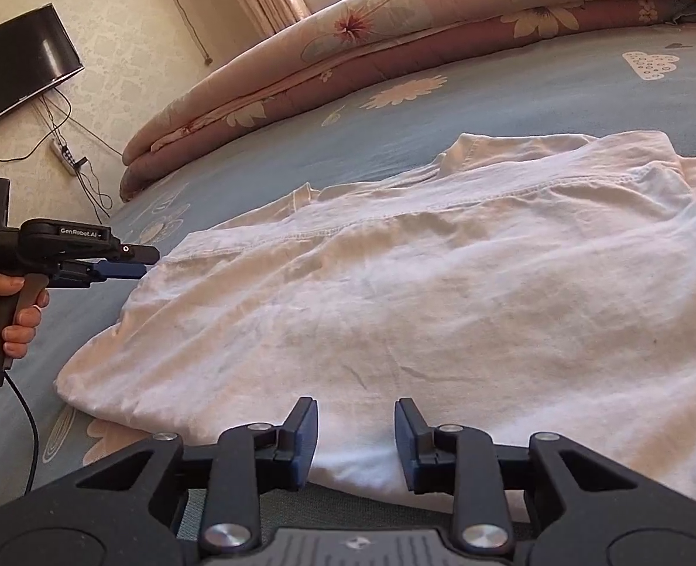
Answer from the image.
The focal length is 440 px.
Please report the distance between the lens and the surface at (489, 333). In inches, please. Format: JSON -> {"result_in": 6.9}
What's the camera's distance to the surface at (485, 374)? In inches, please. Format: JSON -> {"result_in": 6.4}
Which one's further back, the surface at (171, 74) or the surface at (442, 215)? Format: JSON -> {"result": "surface at (171, 74)"}
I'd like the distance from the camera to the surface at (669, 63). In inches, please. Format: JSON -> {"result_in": 13.4}
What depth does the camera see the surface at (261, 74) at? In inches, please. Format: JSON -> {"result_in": 37.5}
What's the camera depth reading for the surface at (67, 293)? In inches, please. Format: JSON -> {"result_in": 27.1}
